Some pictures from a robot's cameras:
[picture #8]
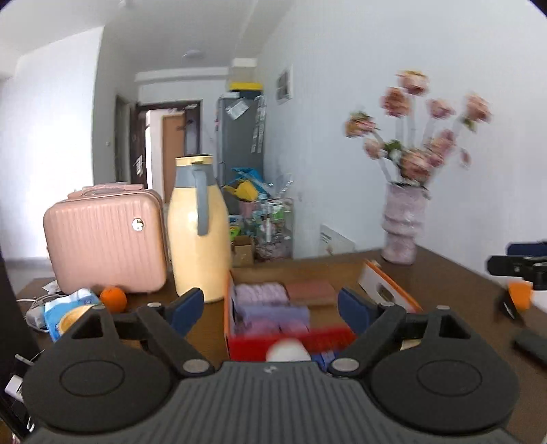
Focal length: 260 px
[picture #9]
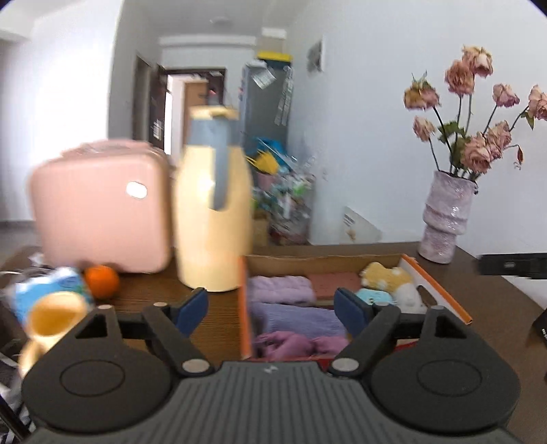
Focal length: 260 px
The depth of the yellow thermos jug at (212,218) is thirty-nine centimetres.
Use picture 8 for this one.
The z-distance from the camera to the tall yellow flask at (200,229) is forty-seven centimetres.
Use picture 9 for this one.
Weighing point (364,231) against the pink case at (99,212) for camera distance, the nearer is the pink case at (99,212).
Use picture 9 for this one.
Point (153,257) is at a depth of forty-four centimetres.
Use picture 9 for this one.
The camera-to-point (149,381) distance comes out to five centimetres.
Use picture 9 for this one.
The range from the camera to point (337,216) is one hundred seventy-three centimetres.
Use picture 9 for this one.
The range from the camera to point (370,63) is one hundred eighteen centimetres.
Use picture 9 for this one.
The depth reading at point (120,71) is two hundred six centimetres.
